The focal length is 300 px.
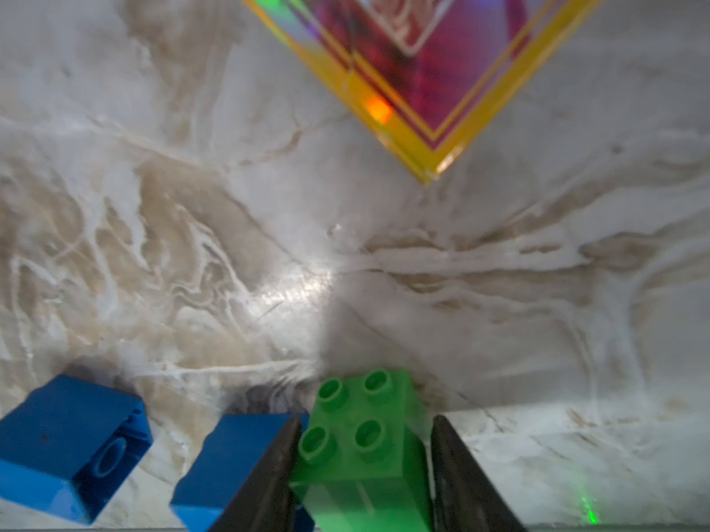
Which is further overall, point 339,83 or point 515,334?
point 515,334

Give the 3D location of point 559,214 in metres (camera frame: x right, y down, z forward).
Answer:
(0.047, -0.011, 0.066)

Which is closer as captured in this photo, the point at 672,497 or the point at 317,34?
the point at 317,34

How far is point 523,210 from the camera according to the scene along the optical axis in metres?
0.07

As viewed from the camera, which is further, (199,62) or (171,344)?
(171,344)

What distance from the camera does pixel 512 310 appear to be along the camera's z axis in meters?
0.08

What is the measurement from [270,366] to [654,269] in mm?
113

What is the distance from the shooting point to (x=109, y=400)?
0.417 ft

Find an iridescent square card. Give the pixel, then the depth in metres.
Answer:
(431, 69), 0.044 metres

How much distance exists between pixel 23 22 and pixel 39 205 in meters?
0.05

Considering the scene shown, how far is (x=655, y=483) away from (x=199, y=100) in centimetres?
17.6

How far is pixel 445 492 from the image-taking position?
0.255ft

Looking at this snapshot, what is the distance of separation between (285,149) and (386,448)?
0.243ft

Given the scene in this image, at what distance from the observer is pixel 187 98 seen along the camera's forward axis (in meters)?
0.07

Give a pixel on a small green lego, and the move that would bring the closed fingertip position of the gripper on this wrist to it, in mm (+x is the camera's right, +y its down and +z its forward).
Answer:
(362,442), offset (-1, -6, -15)

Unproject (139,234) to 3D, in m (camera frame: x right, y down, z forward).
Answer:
(-0.064, -0.009, 0.092)

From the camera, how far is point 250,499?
0.06 meters

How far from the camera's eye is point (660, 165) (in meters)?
0.06

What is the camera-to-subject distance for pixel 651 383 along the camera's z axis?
8.1 centimetres
